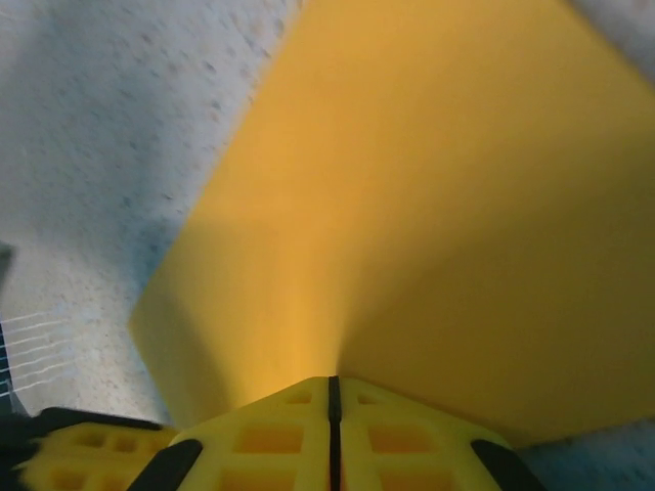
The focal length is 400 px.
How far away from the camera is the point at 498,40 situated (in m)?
0.06

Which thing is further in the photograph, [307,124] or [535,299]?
[307,124]

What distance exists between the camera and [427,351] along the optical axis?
0.08 m

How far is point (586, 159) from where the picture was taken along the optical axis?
5.5 centimetres

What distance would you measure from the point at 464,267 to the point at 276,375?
0.07 meters

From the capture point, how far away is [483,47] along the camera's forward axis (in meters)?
0.06

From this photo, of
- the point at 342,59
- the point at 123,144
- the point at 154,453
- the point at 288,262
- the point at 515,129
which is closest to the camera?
the point at 515,129

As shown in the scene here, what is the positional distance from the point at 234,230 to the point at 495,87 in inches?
3.14

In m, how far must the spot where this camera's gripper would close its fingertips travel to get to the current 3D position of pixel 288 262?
0.04

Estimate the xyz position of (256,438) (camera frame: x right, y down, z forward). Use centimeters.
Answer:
(-1.3, 3.4, 7.1)

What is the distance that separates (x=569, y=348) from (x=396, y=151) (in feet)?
0.14

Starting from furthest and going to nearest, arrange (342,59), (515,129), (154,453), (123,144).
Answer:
1. (123,144)
2. (154,453)
3. (342,59)
4. (515,129)

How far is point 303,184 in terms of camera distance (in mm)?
95

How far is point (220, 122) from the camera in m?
0.11

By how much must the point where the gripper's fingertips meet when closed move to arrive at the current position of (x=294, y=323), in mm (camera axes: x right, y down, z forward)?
(-10, -15, 12)

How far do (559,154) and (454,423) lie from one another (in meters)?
0.05

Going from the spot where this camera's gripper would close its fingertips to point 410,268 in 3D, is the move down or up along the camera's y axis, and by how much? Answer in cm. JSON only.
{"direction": "up", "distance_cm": 3.1}

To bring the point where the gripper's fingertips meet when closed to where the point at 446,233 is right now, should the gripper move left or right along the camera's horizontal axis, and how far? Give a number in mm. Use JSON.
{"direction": "right", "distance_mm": 20}

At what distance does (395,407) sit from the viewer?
0.242 feet

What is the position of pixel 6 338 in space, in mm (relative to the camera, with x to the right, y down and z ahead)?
(-440, 121, 541)

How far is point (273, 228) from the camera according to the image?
0.10 meters

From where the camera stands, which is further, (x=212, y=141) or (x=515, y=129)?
(x=212, y=141)

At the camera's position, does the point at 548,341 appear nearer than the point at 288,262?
Yes

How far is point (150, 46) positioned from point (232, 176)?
0.06m

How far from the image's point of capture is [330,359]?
3.85 inches

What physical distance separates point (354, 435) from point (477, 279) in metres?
0.03

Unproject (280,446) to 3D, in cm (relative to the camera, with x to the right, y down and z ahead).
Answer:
(-0.9, 3.5, 7.1)
